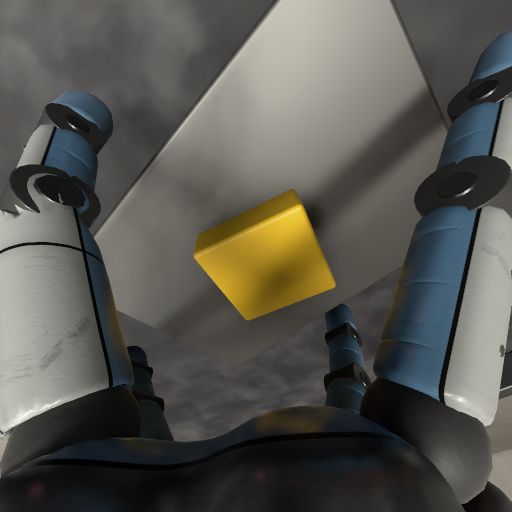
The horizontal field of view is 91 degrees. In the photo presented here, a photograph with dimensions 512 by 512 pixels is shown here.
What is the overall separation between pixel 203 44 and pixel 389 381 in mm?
136

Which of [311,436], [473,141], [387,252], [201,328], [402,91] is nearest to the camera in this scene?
[311,436]

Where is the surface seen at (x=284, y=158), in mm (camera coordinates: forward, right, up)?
(102, 11, 39)

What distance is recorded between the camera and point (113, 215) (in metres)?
0.111

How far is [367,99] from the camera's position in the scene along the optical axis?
0.299 ft

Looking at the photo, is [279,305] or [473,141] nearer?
[473,141]

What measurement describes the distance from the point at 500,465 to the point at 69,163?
6.337 metres

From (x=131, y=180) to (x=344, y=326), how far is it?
5.87 inches

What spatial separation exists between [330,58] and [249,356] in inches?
6.83

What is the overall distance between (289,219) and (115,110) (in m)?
0.098

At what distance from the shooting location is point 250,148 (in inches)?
3.87

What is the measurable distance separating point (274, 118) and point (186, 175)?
4.1 cm

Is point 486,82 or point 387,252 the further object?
point 387,252

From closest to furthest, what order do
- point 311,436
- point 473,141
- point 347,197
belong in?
point 311,436 < point 473,141 < point 347,197

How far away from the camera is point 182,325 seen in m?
0.158

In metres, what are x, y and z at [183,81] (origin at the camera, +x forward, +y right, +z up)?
(0.114, -0.033, 0.078)

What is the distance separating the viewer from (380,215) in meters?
0.120

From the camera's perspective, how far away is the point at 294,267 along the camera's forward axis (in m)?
0.112

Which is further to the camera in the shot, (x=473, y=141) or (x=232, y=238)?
(x=232, y=238)

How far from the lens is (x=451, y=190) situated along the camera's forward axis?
0.185ft

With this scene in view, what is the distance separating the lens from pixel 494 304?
4.3 centimetres

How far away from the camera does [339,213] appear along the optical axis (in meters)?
0.118

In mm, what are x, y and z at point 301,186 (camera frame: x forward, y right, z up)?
(109, 20, 30)
